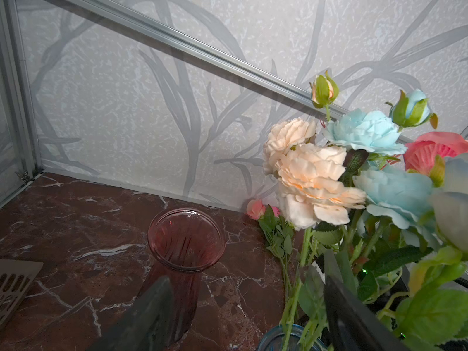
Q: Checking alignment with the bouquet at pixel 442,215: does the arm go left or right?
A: right
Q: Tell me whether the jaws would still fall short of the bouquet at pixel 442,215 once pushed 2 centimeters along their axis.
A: yep
